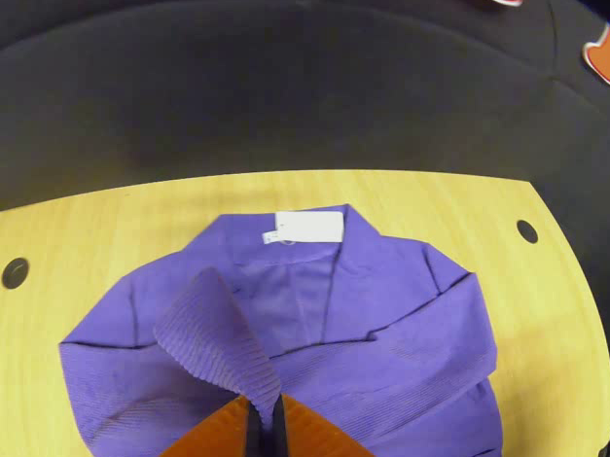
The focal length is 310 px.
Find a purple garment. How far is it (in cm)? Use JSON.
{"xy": [344, 325], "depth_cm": 33.1}
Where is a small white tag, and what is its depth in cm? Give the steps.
Position in the image: (301, 226)
Opposite edges: (276, 226), (343, 226)
Size in pixels = 343 − 276 = 67 px
Actual size ≈ 8.8 cm
Depth = focal length × actual size / size in pixels = 310 × 8.8 / 67 = 40.7 cm
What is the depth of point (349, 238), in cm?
38.1
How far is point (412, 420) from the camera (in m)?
0.264
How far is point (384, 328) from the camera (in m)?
0.326
